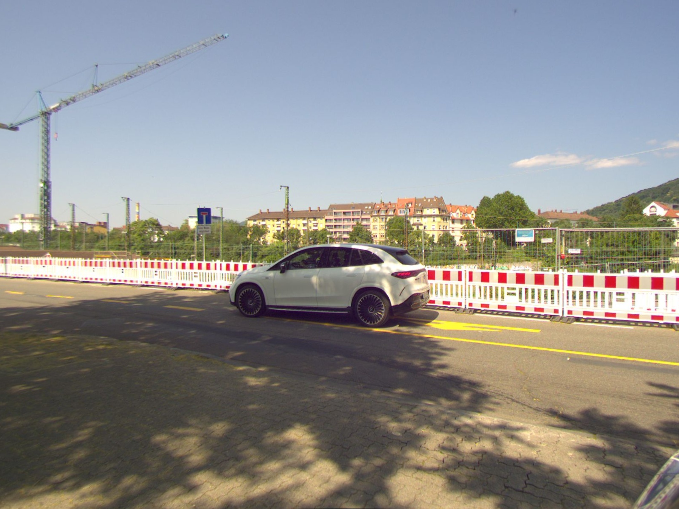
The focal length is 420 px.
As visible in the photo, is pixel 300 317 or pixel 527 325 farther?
pixel 300 317

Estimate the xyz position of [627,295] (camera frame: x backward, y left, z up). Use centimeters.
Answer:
(-897, -618, -85)

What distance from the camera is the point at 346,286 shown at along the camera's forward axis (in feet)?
29.2

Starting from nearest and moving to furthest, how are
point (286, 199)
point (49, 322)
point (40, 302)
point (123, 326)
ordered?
point (123, 326) → point (49, 322) → point (40, 302) → point (286, 199)

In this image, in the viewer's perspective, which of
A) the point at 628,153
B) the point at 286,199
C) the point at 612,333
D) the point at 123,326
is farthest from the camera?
the point at 286,199

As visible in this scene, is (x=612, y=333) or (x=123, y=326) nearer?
(x=612, y=333)

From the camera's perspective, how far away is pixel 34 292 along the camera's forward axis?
15.5 metres

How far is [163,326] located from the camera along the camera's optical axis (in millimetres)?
9105

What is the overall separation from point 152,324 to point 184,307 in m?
2.19

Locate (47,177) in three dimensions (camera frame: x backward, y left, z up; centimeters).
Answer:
(-7486, 5142, 1319)

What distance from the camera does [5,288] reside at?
17459 millimetres

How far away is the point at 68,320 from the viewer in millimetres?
9725

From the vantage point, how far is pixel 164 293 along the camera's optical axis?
47.9 ft

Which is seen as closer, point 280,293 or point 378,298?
point 378,298

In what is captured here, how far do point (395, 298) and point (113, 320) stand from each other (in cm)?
648

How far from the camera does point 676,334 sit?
7.74m

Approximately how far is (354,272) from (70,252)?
220 ft

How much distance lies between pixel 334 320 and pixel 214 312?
3.24 metres

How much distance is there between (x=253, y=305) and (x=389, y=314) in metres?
3.34

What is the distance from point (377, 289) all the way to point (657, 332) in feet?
17.7

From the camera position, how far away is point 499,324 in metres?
8.92

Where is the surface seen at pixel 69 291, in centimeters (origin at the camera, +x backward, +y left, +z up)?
(-1583, 1001, -131)

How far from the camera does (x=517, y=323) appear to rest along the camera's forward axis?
9.03 m
